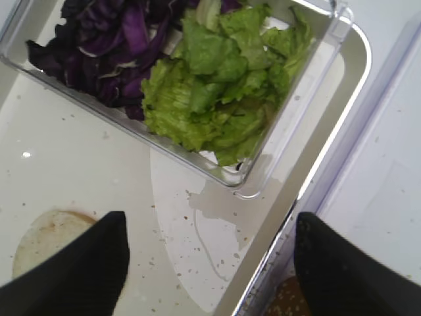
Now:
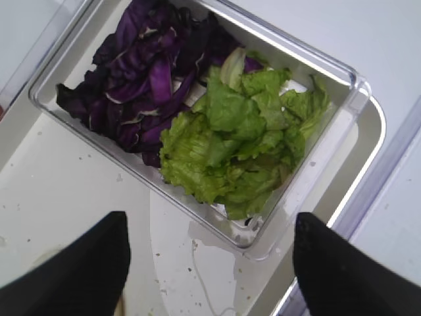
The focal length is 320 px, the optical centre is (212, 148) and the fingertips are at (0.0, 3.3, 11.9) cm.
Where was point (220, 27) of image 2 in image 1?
out of view
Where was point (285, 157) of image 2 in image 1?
[269, 95]
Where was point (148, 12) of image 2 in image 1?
out of view
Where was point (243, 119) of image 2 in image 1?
[223, 60]
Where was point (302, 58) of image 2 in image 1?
out of view
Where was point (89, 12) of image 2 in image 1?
out of view
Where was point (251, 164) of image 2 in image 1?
[237, 109]
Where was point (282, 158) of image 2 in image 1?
[266, 97]
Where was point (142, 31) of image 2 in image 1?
out of view
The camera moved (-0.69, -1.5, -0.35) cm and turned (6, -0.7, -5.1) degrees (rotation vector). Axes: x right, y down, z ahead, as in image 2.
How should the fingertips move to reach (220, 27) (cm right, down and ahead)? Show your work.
In image 1: out of view, so can't triangulate
Depth ~ 24.5 cm
Right of the camera = (x - centre x) * depth / focal length = (220 - 212) * 24.5 / 320 = 0.6 cm
Down from the camera = (y - centre y) * depth / focal length = (27 - 148) * 24.5 / 320 = -9.3 cm
Offset = (right, down, depth) - fingertips = (0.6, -9.3, 24.5) - (0.0, 3.3, 11.9) = (0.6, -12.6, 12.6) cm
Between the fingers? no
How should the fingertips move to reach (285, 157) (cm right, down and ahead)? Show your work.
In image 1: (269, 95)
Lens distortion: small
Corrected for the turn = (269, 95) rotated by (-6, 0.7, 5.1) degrees = (275, 134)
Parallax in y = 134 - 157 = -23 px
Pixels from centre = 134 - 148 = -14 px
Depth = (focal length * move down - pixels from centre * move ahead) / parallax = (320 * (-1.5) - (-14) * (-0.35)) / (-23) = (-480 - 4.9) / (-23) = -484.9 / (-23) = 21.1 cm
Right of the camera = (x - centre x) * depth / focal length = (285 - 212) * 21.1 / 320 = 4.8 cm
Down from the camera = (y - centre y) * depth / focal length = (157 - 148) * 21.1 / 320 = 0.6 cm
Offset = (right, down, depth) - fingertips = (4.8, 0.6, 21.1) - (0.0, 3.3, 11.9) = (4.8, -2.7, 9.2) cm
Between the fingers? no
